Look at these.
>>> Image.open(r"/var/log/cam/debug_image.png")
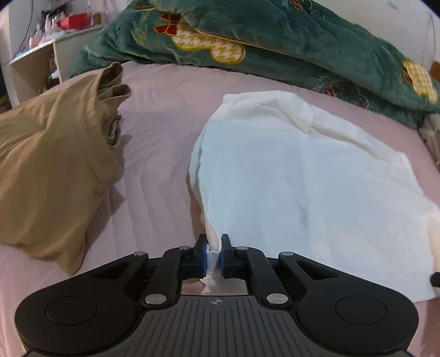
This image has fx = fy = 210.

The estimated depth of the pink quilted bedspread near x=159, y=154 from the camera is 23.3 centimeters.
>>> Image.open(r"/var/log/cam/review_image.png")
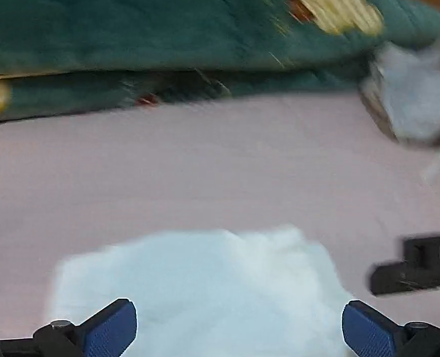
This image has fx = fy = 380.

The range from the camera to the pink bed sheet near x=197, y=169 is 47.9 centimeters.
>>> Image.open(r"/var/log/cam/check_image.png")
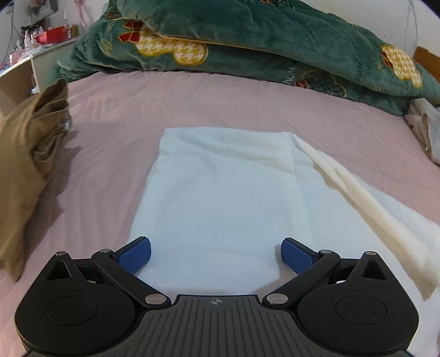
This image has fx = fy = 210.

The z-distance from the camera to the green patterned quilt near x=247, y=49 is 42.7 centimeters.
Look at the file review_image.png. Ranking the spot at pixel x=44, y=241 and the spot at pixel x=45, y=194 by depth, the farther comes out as the spot at pixel x=45, y=194.
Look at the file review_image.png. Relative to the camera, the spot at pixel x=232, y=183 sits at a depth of 44.3 centimeters.
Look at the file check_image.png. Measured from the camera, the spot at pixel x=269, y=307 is 5.7 centimeters away.
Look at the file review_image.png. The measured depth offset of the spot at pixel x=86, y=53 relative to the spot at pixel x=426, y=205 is 19.6 centimeters.
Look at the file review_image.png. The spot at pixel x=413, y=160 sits 53.8 centimeters from the camera.
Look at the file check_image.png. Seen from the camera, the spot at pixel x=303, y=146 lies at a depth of 23.2 centimeters.
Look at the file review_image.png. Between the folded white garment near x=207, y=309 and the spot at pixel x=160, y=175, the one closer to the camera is the folded white garment near x=207, y=309.
